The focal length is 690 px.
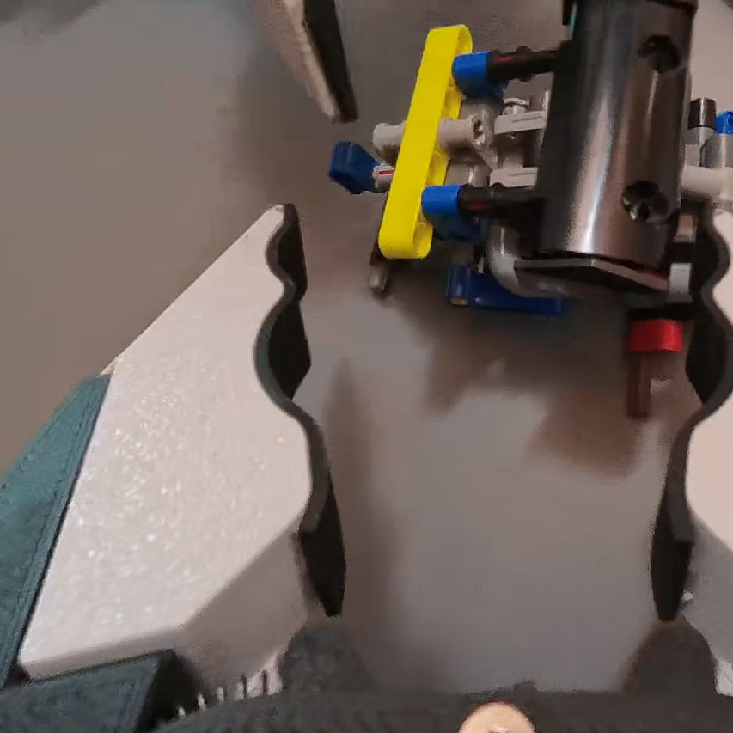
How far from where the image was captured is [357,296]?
0.665 ft

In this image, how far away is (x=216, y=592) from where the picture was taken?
0.071 meters

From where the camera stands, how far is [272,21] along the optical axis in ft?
0.452

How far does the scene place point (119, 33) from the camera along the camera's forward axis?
255 mm

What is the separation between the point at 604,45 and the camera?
0.386 ft

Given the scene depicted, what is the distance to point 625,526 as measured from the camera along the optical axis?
0.167 m

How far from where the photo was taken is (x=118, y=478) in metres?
0.083

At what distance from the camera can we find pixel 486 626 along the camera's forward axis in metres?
0.173
